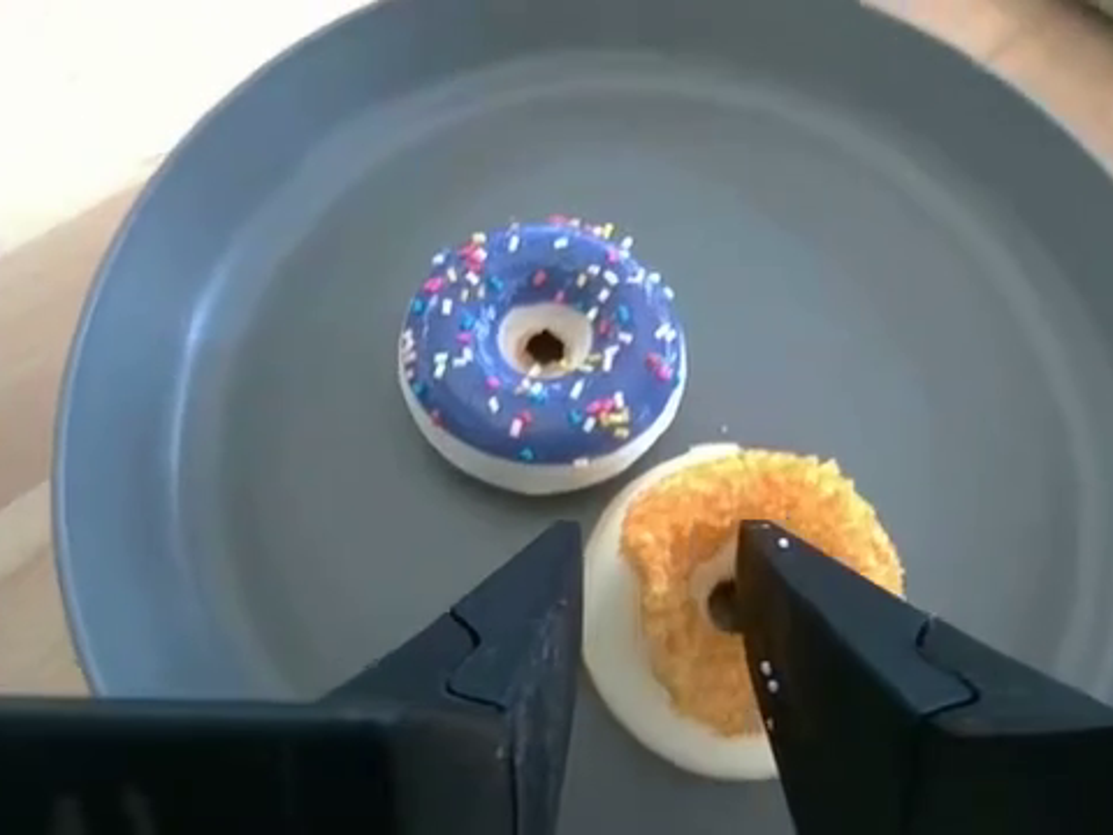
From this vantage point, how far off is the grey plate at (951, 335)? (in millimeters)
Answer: 153 millimeters from the camera.
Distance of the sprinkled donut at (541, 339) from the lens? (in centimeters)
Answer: About 13 centimeters from the camera.
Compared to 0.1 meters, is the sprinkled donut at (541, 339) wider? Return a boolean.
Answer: False
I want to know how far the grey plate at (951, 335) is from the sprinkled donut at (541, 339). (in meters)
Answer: It comes to 0.09 meters.
